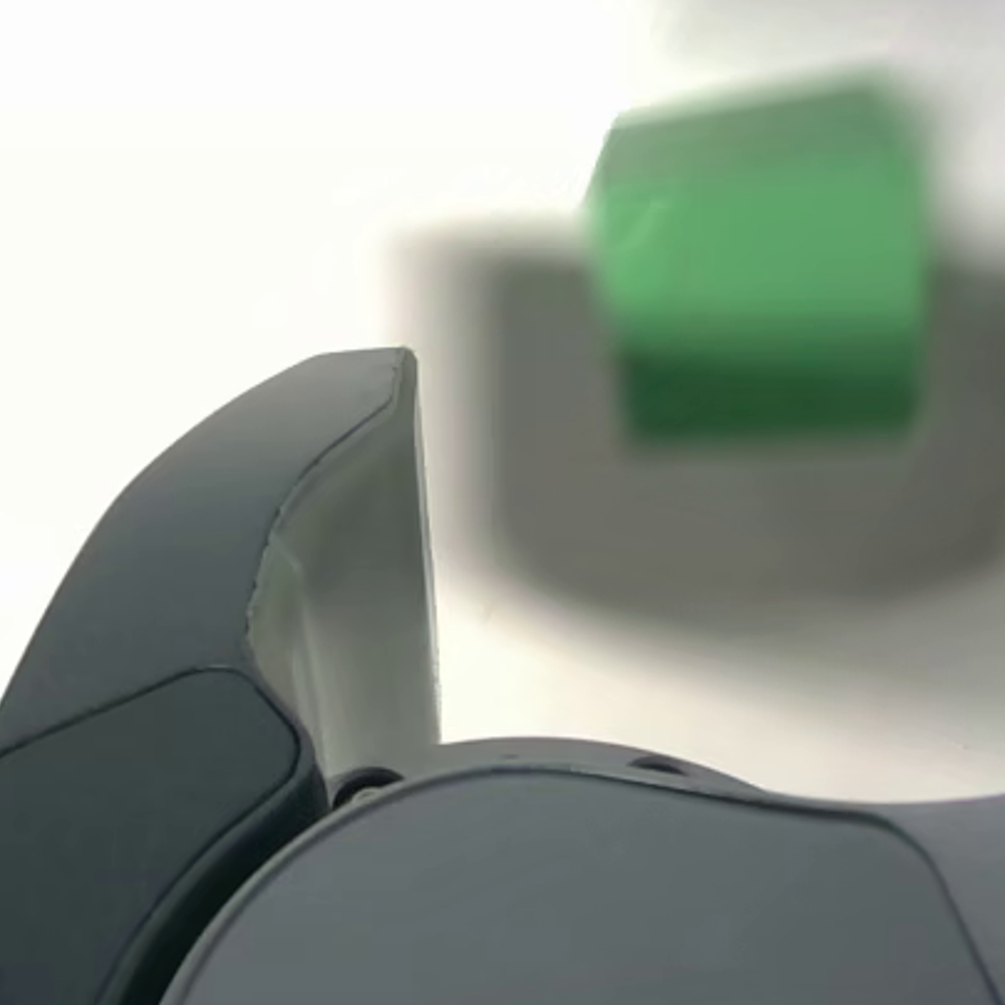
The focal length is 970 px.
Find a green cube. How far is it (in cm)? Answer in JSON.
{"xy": [763, 271], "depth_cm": 11.8}
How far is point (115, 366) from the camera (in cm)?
20.4
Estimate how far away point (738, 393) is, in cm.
12.6
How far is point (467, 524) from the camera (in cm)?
20.3
